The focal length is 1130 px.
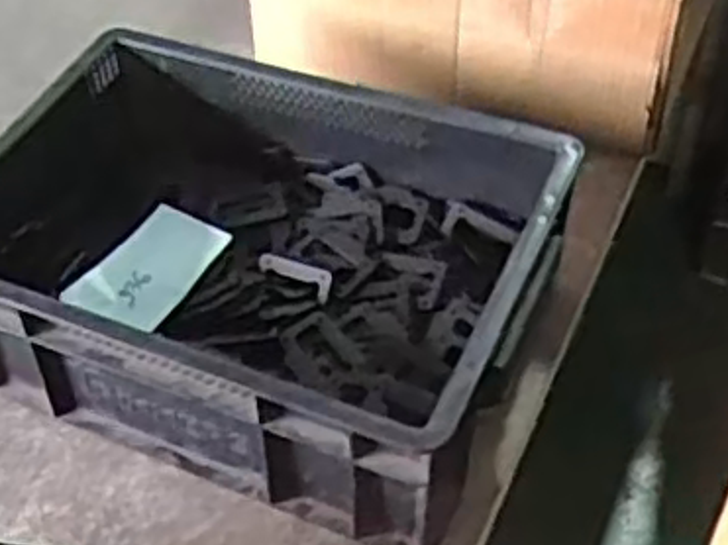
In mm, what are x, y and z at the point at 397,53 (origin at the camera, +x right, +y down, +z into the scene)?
(24, -166, 863)

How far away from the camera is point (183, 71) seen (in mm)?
756

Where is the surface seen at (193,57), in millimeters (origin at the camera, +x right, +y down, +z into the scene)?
(-115, -145, 755)

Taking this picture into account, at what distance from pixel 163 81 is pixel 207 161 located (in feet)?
0.207

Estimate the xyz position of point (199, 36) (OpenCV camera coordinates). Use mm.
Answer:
(-148, -213, 1005)

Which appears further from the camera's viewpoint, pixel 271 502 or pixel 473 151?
pixel 473 151

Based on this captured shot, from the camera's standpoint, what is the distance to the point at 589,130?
0.841 meters

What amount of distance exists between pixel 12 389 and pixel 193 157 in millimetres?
206

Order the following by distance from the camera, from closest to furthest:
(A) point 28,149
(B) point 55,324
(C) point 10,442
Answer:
1. (B) point 55,324
2. (C) point 10,442
3. (A) point 28,149

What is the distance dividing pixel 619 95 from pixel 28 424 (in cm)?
46.6

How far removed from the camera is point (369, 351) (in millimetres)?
680

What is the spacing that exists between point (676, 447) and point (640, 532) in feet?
0.465

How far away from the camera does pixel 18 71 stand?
99.4 cm

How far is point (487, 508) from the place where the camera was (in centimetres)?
64.5

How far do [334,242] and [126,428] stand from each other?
6.94 inches

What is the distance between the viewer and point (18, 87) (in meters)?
0.990

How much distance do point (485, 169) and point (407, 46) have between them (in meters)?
0.185

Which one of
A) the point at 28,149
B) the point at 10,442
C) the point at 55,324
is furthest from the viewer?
the point at 28,149

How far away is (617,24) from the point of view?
79.0 cm

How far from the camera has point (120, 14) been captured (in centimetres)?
100.3

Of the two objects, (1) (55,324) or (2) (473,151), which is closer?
(1) (55,324)

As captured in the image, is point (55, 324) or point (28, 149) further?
point (28, 149)

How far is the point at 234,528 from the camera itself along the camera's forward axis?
0.630 m
